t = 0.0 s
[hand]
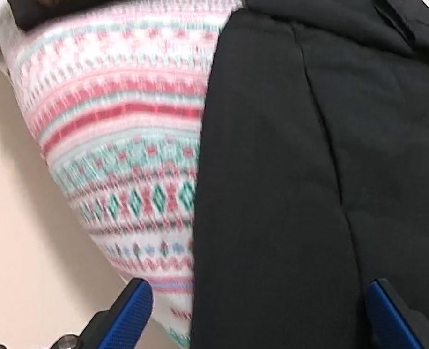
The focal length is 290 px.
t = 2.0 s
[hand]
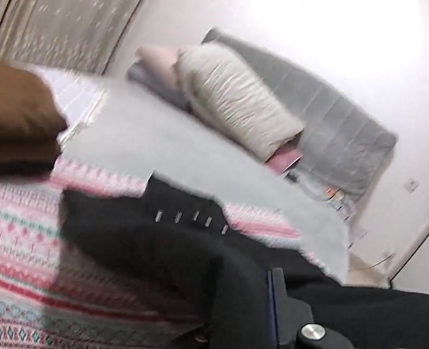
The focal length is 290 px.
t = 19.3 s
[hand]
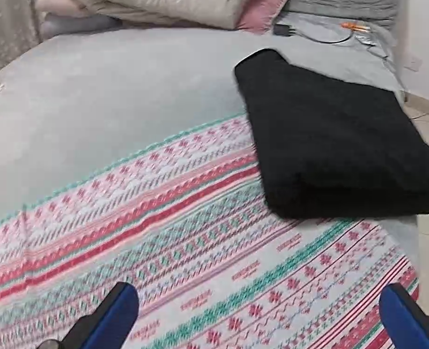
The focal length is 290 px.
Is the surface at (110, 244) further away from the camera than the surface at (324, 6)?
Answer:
no
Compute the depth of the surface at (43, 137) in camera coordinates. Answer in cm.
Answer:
43.4
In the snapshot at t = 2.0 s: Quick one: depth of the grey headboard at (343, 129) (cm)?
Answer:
191.4
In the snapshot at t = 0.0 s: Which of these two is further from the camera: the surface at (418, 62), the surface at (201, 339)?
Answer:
surface at (418, 62)
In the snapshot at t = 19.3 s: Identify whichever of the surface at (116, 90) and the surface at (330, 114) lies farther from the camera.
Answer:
surface at (116, 90)
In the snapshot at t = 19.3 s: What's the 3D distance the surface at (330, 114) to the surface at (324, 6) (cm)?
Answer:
101.3
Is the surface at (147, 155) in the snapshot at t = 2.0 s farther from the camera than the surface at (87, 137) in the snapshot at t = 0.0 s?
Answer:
yes
